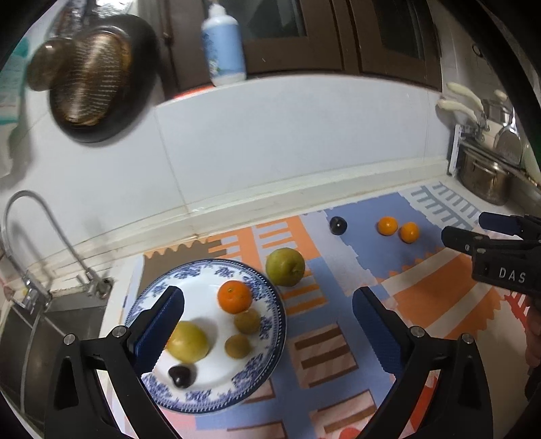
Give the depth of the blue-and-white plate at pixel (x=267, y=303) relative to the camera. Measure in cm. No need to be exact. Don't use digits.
twenty-three centimetres
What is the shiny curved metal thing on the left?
It is a kitchen faucet over a sink.
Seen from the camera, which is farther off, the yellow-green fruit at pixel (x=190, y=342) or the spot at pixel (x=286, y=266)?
the spot at pixel (x=286, y=266)
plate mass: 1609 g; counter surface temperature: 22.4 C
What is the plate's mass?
1609 g
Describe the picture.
A black two-fingered gripper hovers over a colorful patterned kitchen counter with fruit on and around a blue-and-white plate, beside a sink and hanging pans.
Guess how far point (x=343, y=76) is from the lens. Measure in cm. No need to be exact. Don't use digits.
twenty-eight centimetres
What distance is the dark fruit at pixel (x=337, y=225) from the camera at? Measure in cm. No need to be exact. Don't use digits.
thirty-one centimetres
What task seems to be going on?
A gripper seems to be moving fruit between the counter and a plate.
